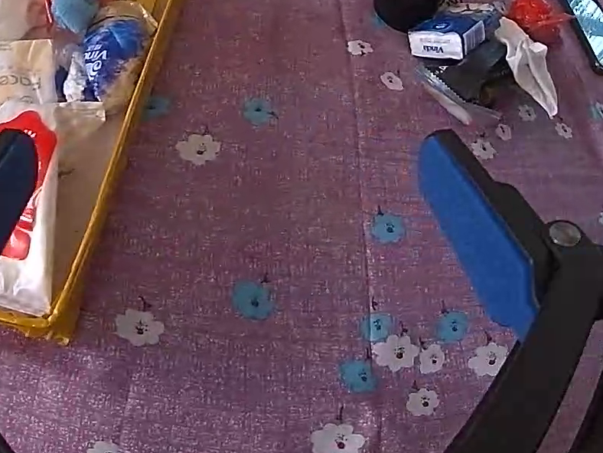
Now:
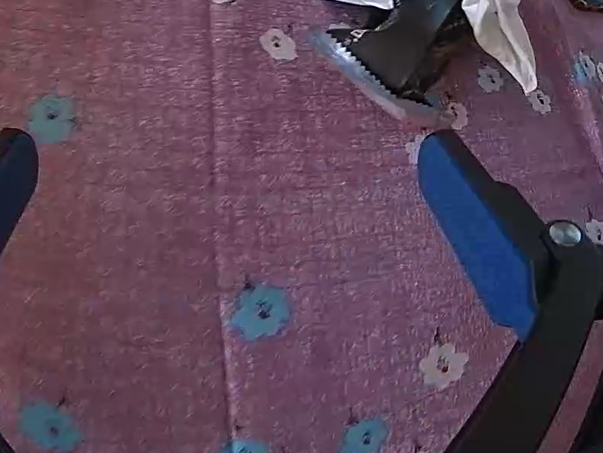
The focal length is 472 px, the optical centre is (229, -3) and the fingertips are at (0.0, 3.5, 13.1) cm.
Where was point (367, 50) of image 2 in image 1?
[450, 75]
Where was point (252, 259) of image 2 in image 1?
[382, 197]
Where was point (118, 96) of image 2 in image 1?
[299, 102]
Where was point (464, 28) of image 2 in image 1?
[507, 75]
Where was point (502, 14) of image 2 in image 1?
[532, 65]
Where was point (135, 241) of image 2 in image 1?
[313, 182]
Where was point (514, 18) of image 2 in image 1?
[542, 68]
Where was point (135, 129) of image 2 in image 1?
[310, 120]
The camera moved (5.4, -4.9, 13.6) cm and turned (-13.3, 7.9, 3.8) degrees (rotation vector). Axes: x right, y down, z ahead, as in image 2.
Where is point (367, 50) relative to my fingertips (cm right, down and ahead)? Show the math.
In image 1: (450, 75)
Lens distortion: too large to triangulate
Estimated depth ≈ 19.6 cm
Right of the camera ≈ 6.0 cm
Down from the camera ≈ 2.3 cm
Offset = (right, down, depth) - fingertips = (6.0, 2.3, 19.6) - (0.0, 3.5, 13.1) = (6.0, -1.2, 6.5) cm
Between the fingers? no
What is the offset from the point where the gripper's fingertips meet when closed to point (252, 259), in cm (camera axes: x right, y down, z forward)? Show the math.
In image 1: (382, 197)
Lens distortion: large, but it has little effect on this depth
Corrected for the turn = (382, 197) rotated by (13.3, -7.9, -3.8) degrees = (313, 66)
Parallax in y = 66 - 259 = -193 px
Pixels from centre = 66 - (-3) = 69 px
Depth = (focal length * move down - pixels from centre * move ahead) / parallax = (472 * (-4.9) - 69 * 13.6) / (-193) = (-2312.8 - 938.4) / (-193) = -3251.2 / (-193) = 16.8 cm
Right of the camera ≈ 1.0 cm
Down from the camera ≈ 10.5 cm
Offset = (right, down, depth) - fingertips = (1.0, 10.5, 16.8) - (0.0, 3.5, 13.1) = (1.0, 7.0, 3.7) cm
Between the fingers? no
